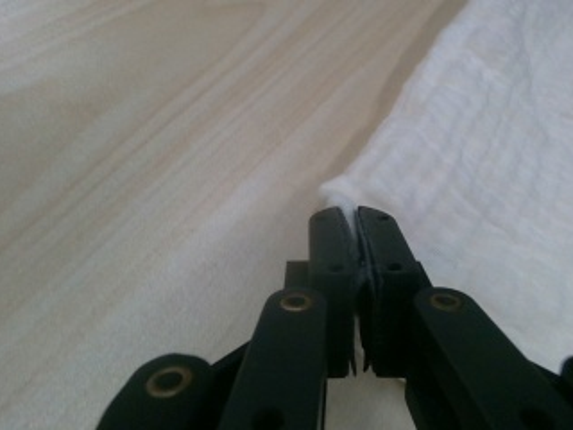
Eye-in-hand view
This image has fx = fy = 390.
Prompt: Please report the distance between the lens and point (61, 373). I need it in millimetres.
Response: About 94 millimetres.

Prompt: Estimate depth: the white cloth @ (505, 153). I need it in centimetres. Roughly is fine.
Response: I'd say 14 centimetres.

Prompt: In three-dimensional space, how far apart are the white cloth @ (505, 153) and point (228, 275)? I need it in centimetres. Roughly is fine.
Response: About 11 centimetres, straight-line.

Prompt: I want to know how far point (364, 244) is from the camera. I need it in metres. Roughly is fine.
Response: Roughly 0.08 metres from the viewpoint.

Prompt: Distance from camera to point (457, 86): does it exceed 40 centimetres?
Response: no

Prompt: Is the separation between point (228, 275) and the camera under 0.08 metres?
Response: no

